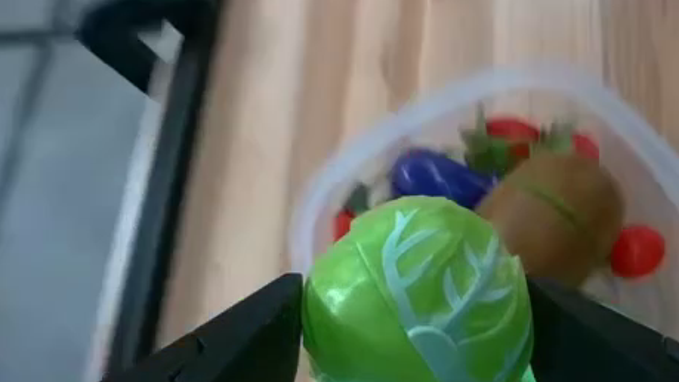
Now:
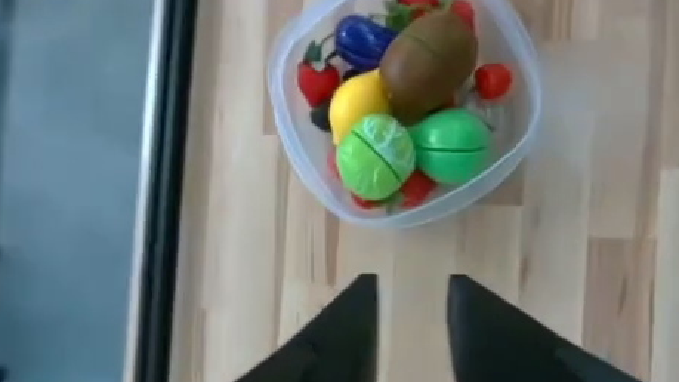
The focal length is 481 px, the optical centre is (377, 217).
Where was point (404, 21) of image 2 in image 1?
[498, 161]
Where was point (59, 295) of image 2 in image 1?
out of view
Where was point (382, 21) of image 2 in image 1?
[460, 158]
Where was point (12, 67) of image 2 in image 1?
[20, 178]
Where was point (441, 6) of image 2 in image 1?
[551, 141]
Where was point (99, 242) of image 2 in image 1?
[79, 370]
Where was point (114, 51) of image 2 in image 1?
[125, 165]
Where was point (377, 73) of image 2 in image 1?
hidden
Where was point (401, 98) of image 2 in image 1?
hidden
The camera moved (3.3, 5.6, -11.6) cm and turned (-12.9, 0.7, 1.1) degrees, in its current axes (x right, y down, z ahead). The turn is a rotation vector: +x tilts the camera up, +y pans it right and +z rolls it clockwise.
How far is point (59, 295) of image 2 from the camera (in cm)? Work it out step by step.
Match in image 1: out of view, so can't triangulate
Depth by eye ≈ 144.4 cm
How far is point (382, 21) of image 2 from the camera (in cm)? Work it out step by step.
Match in image 1: (460, 158)
Lens distortion: small
With the camera's turn undone = (460, 158) rotated by (12.9, -0.7, -1.1) degrees = (456, 42)
Shift in x = 456 - 382 = 74 px
Pixels from centre = 456 - 377 = 79 px
Depth = (focal length * move right - pixels from centre * move ahead) / shift = (481 * 3.3 - 79 * (-11.6)) / 74 = (1587.3 - (-916.4)) / 74 = 2503.7 / 74 = 33.8 cm
